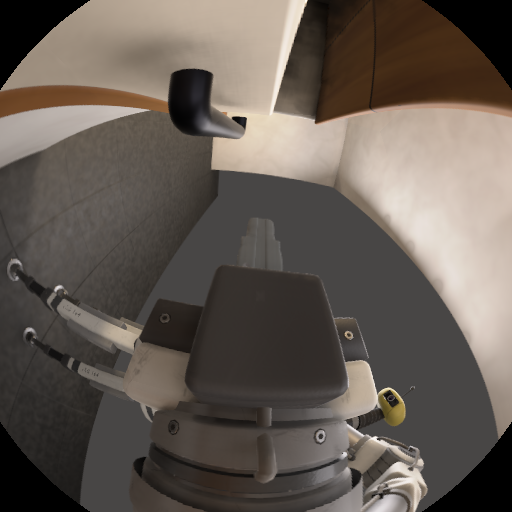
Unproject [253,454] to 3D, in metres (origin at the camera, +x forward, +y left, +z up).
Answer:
(0.020, 0.000, -0.037)

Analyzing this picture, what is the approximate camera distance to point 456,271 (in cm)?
80.3

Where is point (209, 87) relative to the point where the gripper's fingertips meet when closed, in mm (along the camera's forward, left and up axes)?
(-129, 18, 24)

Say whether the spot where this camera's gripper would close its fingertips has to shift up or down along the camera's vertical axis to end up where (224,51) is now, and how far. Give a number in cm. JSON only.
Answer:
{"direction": "up", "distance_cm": 4.2}

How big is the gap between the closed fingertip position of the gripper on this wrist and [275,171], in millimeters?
3680

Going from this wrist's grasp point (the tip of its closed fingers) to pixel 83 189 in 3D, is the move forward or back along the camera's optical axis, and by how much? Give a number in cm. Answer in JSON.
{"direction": "forward", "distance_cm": 51.5}

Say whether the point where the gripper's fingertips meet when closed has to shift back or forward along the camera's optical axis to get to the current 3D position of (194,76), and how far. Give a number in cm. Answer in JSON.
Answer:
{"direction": "back", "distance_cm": 13.4}

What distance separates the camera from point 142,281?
155.0 centimetres

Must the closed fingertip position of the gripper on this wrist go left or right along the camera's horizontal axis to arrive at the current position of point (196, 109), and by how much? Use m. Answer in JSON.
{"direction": "left", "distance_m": 0.022}

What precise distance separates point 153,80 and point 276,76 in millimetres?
60

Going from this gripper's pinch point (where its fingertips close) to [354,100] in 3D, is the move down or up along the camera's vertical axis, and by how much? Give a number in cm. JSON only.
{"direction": "up", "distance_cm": 9.4}

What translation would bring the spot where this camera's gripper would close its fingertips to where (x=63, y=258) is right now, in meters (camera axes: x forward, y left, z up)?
(0.439, 1.054, -0.040)

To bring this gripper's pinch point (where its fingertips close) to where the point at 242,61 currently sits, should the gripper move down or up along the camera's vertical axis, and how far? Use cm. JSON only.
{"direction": "up", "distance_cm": 4.7}

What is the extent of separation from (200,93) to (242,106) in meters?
0.130

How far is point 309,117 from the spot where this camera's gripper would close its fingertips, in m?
0.172

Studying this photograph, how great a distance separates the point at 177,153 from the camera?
1823mm

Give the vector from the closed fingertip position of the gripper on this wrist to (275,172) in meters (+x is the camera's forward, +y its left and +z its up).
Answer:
(3.266, -0.389, 1.657)

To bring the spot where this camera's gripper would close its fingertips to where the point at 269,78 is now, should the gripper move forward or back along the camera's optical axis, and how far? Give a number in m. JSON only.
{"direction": "back", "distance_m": 0.109}

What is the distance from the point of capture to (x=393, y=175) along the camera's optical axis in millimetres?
1630

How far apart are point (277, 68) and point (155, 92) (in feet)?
0.264
